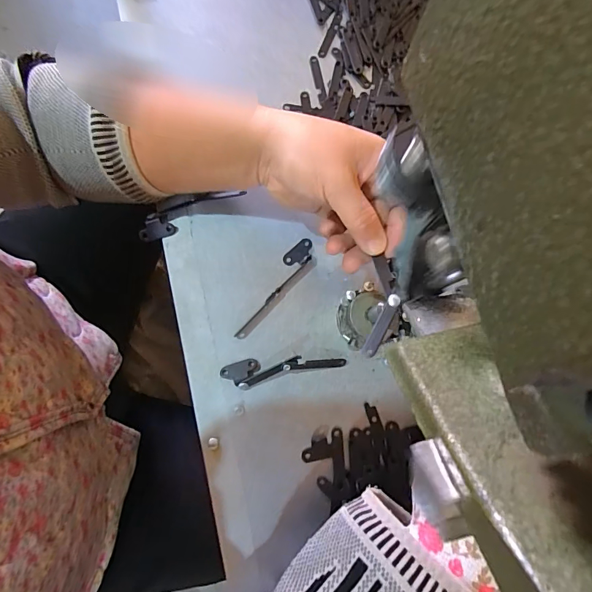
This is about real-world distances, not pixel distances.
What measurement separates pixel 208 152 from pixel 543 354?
258 mm

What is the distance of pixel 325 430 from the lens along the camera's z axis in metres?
0.308

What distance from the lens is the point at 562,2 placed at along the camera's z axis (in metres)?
0.052

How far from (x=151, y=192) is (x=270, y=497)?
249 millimetres

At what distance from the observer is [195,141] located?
27.4cm

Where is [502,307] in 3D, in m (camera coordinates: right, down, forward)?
(0.042, 0.002, 0.081)

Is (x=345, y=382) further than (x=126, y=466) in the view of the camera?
No

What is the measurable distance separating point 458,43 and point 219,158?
22.7cm

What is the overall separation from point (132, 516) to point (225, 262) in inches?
11.14

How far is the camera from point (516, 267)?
0.240 feet

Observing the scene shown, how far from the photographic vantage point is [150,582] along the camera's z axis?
0.415 m

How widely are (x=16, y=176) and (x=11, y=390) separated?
158 mm

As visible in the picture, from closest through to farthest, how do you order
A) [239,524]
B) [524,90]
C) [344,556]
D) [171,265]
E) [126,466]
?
[524,90]
[344,556]
[239,524]
[171,265]
[126,466]

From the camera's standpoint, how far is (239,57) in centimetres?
37.0

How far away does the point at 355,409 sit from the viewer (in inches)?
12.29

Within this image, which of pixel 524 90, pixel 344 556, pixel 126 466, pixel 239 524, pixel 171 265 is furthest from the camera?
pixel 126 466

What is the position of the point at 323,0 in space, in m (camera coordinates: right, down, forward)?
(0.027, -0.285, 0.383)

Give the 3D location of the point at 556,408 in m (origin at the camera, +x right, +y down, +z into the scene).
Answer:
(0.049, 0.021, 0.075)

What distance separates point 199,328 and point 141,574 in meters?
0.281

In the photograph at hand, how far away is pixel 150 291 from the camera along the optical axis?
62.2 cm

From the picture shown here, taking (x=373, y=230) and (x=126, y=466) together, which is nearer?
(x=373, y=230)

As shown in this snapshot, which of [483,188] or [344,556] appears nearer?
[483,188]

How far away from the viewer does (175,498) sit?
0.418 m
